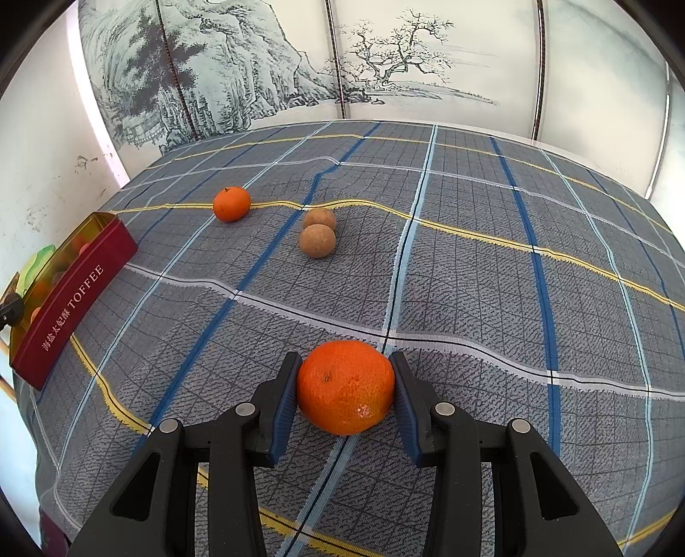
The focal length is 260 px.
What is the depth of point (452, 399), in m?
0.113
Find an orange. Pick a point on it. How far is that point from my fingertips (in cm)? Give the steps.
Where the fingertips would meet: pixel (345, 363), depth ≈ 12.9 cm
Orange: pixel (346, 386), depth ≈ 9.1 cm
Ahead = object depth - fingertip depth = 9.1 - 12.9 = -3.8 cm
Right of the fingertips ≈ 0.0 cm
Down from the fingertips ≈ -0.2 cm
Total distance = √(ahead² + right² + down²) = √((-3.8)² + 0.0² + (-0.2)²) = 3.8 cm
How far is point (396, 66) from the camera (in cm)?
44.2
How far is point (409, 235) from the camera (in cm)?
19.5
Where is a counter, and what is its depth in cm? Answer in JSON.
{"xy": [471, 279], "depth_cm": 16.0}
